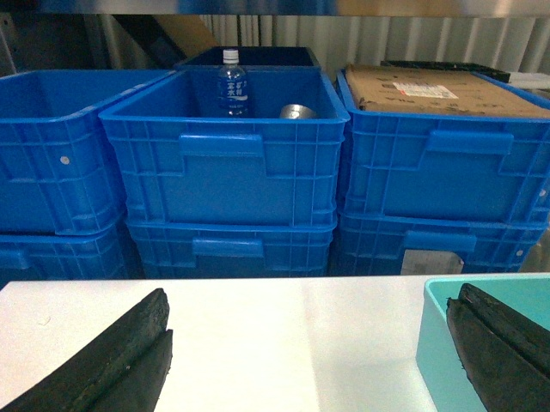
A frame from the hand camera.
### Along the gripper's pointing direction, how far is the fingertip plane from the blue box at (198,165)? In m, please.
About 0.352 m.

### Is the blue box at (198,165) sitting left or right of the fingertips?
left

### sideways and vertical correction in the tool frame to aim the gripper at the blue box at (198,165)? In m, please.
0.117 m to the left; 0.106 m down.

